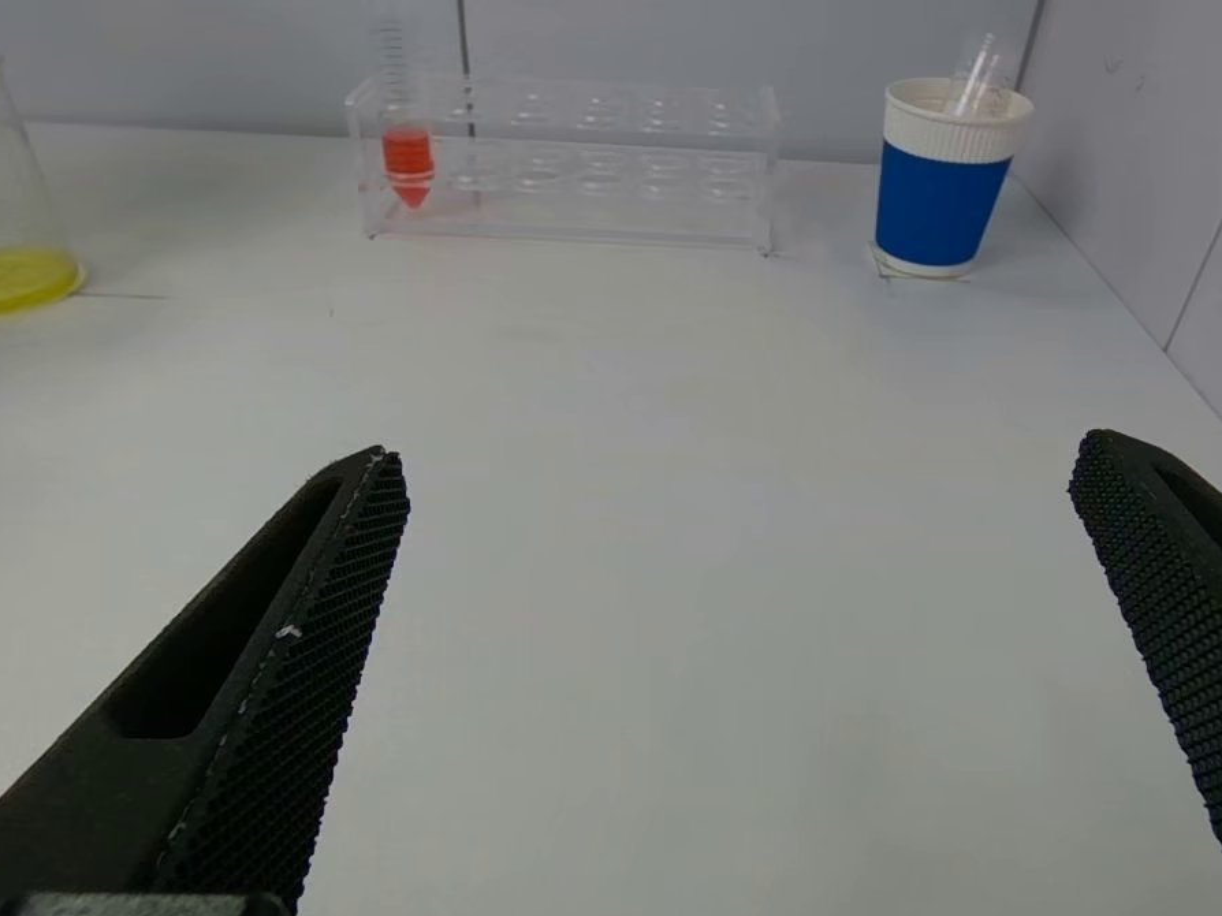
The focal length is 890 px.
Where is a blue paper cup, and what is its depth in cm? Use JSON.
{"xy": [946, 155], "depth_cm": 45.4}
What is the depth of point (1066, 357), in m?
0.44
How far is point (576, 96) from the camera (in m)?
0.64
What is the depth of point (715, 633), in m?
0.29
